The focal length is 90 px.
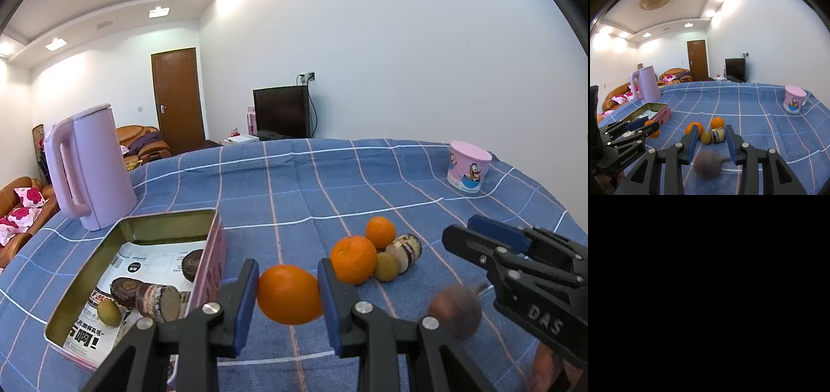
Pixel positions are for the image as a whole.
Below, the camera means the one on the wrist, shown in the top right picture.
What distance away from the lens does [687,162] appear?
6.1 centimetres

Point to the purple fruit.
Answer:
(707, 165)

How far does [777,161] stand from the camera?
4.8cm

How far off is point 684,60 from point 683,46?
2.249 ft

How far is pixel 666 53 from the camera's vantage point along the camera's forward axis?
3.47 m

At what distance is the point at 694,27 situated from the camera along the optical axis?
317.2cm

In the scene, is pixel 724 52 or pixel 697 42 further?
pixel 697 42

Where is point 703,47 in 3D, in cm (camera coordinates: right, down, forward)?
(-38.6, -270.2, 385.3)

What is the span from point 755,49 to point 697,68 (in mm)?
3400

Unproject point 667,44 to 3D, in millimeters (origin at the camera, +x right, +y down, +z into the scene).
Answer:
(-2021, -2754, 3291)

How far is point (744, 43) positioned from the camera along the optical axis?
1.41m

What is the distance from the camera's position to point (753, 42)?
3.822ft

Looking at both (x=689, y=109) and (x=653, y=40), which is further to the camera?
(x=653, y=40)

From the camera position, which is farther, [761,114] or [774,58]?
[774,58]

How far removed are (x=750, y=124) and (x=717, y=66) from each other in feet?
10.64

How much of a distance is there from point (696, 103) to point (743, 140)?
0.865ft

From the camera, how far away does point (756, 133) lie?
0.20 meters

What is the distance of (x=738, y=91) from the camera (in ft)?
1.31
